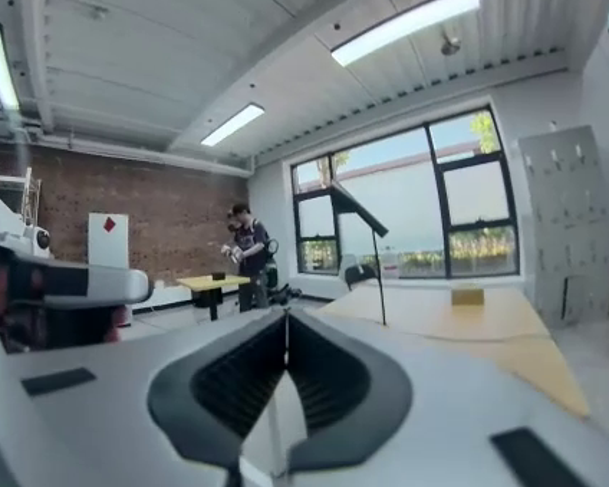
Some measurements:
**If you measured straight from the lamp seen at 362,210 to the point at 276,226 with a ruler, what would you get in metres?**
approx 3.48 metres

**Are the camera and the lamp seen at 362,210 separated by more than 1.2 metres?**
No

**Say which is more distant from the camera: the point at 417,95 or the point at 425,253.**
The more distant is the point at 425,253.

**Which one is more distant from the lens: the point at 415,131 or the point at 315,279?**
I'd go with the point at 315,279.

